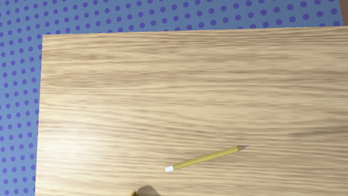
The pencil at (x=204, y=158): more than 5 inches from the lens or not? Return a boolean. -> true
how far away is point (x=145, y=55) from the camera in this shot
(Unit: inches) Number only. -> 11.5
Distance, point (x=54, y=110) to the pencil at (x=204, y=158), in inches? Number only. -> 10.0
What's the length of the vector from point (x=186, y=158) to point (x=20, y=170), in inches? Number only. -> 11.1
Tell me if point (x=321, y=54) is beyond 7 inches from the camera. Return a boolean. -> true
Give the depth of point (x=20, y=170) relative to the camera. (Unit: inches) Number only. -> 12.2
What distance separates point (x=200, y=16) from the camera, in inches? Number only. -> 11.2
